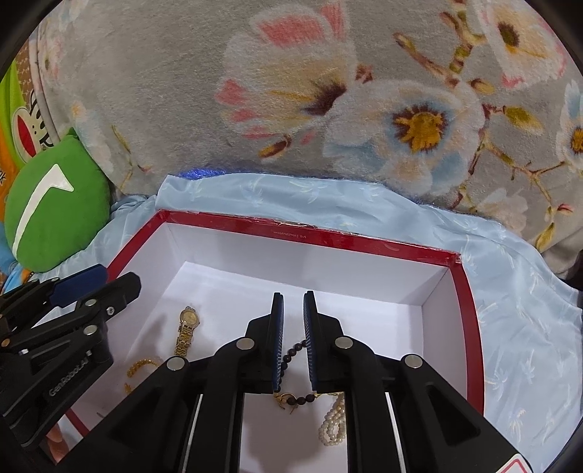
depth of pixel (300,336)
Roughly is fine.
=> 21 centimeters
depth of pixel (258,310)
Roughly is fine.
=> 24 centimeters
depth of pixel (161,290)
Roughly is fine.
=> 25 centimeters
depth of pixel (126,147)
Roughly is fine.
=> 30 centimeters
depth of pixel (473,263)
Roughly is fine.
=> 23 centimeters
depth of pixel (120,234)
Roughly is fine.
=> 32 centimeters
